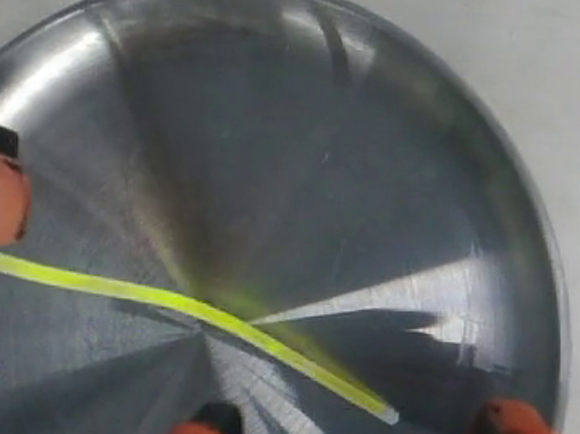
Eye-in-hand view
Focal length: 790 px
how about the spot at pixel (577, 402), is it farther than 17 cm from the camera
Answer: Yes
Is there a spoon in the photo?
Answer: No, there is no spoon in view.
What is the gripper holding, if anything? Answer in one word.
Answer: Nothing
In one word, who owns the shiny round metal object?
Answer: Unknown
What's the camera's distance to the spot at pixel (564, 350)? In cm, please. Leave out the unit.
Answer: 25.6
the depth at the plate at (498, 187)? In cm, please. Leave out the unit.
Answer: 26.2
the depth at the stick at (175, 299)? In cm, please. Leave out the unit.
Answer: 29.4
